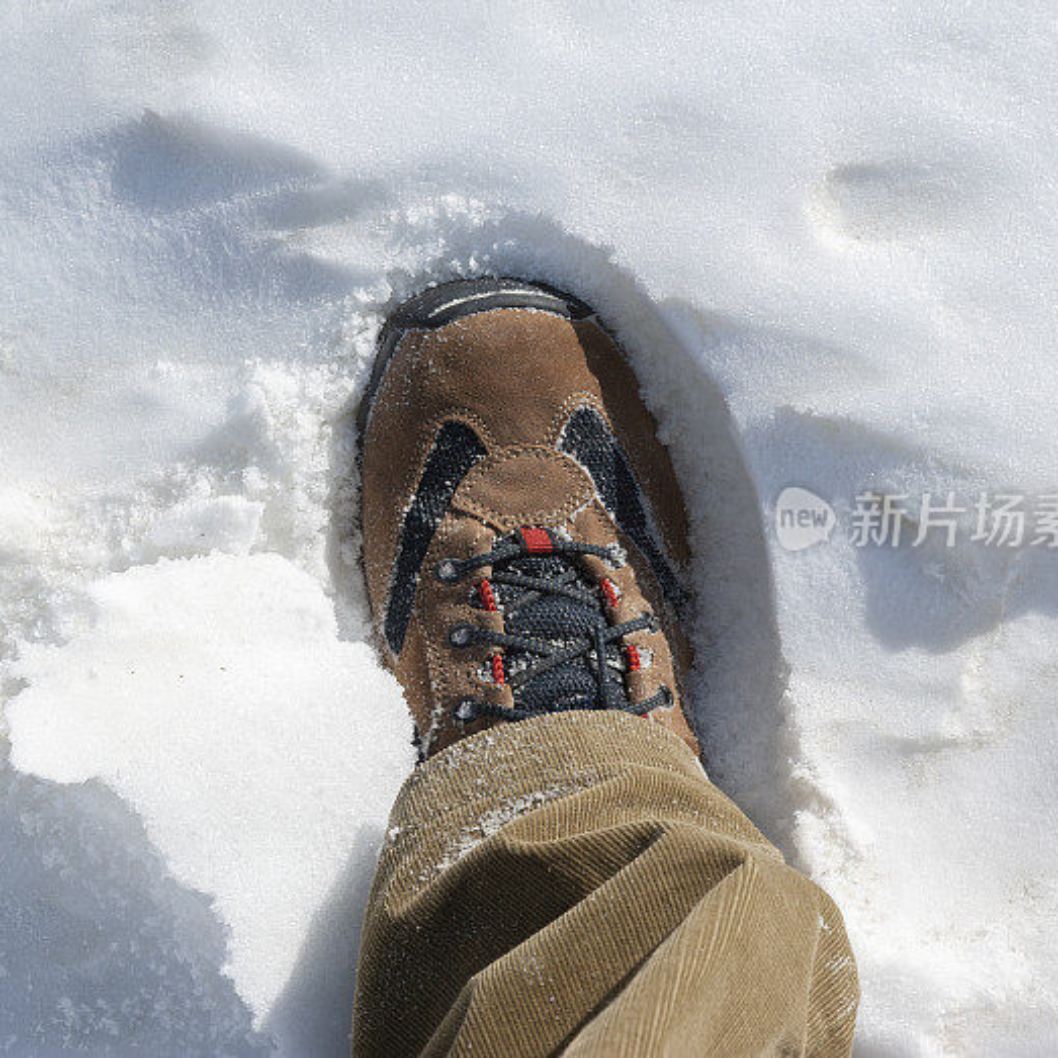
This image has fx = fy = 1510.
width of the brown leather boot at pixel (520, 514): 4.7 in.
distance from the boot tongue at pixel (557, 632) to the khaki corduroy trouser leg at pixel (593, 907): 6.8 in.
